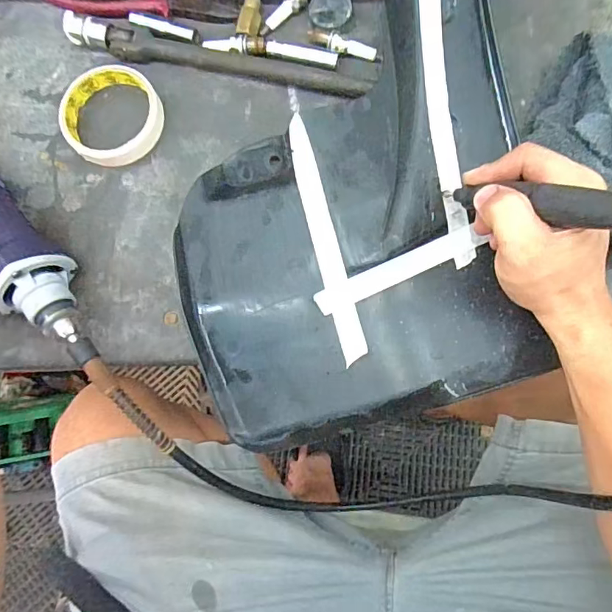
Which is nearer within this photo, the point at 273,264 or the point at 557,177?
the point at 557,177

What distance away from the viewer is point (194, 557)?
422mm

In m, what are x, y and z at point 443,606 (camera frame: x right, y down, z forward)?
(0.112, 0.243, 0.395)

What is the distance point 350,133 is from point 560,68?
192 mm

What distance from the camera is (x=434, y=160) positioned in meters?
0.379

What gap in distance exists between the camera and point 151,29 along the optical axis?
44.4 cm

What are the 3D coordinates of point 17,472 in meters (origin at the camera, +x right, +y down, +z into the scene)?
(-0.597, 0.344, 1.031)

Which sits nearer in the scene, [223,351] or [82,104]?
[223,351]

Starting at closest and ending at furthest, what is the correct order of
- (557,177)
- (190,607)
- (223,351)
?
(557,177) < (223,351) < (190,607)

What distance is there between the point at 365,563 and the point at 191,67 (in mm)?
466

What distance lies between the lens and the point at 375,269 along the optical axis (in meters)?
0.379

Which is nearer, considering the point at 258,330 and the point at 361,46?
the point at 258,330

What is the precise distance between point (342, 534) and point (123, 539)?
19.7cm

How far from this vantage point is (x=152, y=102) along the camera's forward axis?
43.1 centimetres

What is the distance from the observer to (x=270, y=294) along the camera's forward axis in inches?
14.74

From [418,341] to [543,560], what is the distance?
211mm

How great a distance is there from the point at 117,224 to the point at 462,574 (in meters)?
0.417

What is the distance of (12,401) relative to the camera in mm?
1017

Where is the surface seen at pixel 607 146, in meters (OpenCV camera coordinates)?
(0.229, -0.121, 0.359)

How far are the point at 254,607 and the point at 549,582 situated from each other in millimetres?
240

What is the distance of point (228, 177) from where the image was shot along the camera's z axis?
0.401 m

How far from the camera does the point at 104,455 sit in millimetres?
464

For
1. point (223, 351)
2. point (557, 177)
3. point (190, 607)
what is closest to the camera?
point (557, 177)
